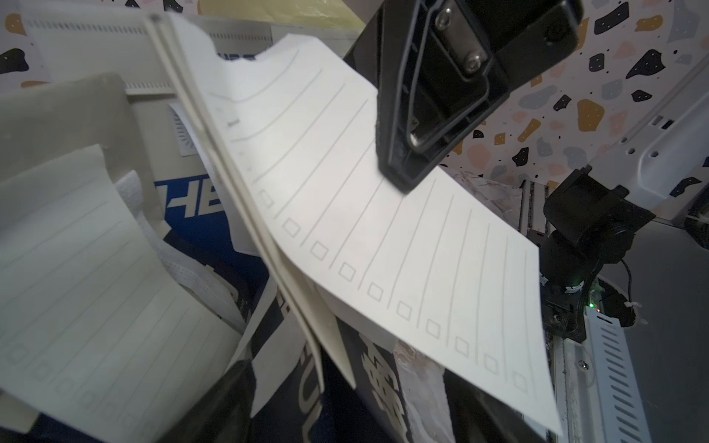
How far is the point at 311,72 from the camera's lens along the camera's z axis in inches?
3.48

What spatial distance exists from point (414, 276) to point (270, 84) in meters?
0.073

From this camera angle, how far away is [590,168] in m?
0.301

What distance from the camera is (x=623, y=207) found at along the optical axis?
0.270 meters

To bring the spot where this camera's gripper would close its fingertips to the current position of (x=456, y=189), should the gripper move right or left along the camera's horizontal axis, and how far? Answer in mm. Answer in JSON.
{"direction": "right", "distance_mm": 44}

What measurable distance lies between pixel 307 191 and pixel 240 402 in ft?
0.230

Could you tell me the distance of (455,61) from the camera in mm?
107

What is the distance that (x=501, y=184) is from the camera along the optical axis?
57.9cm

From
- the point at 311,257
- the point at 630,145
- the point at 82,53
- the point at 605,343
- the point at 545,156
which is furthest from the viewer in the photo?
the point at 545,156

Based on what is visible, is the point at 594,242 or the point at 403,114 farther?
the point at 594,242

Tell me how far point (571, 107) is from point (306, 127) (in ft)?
2.125

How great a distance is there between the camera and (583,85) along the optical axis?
474 mm

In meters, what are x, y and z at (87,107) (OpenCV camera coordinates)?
(-0.111, -0.049, 0.105)

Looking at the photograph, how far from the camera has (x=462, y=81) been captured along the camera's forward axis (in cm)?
10.9

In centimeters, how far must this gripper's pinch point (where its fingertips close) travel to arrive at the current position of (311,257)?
5.4

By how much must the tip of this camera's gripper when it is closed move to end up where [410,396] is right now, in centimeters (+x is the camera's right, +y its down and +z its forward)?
(6.2, 11.0, 16.1)

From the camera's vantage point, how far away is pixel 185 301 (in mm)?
139

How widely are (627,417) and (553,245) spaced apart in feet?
0.601

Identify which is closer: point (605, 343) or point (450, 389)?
point (450, 389)

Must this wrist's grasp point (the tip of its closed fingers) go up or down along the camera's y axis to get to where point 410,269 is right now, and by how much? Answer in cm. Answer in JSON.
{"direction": "up", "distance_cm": 3.8}

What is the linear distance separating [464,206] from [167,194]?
18.9 cm

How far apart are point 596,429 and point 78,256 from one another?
417 millimetres

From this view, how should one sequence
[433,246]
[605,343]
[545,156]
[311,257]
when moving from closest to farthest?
[311,257] < [433,246] < [605,343] < [545,156]

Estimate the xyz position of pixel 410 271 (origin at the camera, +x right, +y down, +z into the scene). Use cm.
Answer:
(2.0, 1.3, 8.0)

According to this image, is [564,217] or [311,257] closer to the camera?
[311,257]

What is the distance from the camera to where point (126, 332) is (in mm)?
108

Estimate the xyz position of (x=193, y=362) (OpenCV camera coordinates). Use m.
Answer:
(-0.084, 0.067, 0.134)
